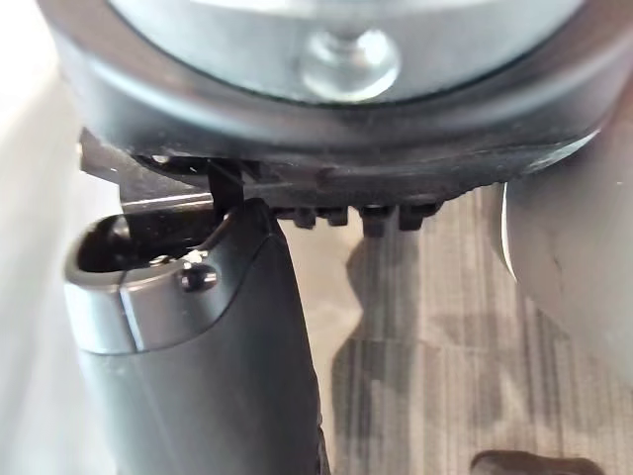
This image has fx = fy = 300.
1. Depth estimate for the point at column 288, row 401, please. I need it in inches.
around 2.7 in
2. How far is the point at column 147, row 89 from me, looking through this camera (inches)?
around 1.9 in
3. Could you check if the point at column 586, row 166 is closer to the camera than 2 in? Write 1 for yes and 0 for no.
0
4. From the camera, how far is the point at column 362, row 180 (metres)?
around 0.074 m
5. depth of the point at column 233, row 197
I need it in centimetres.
around 6.7 cm
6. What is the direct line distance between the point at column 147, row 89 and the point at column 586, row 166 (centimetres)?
around 10.6 cm
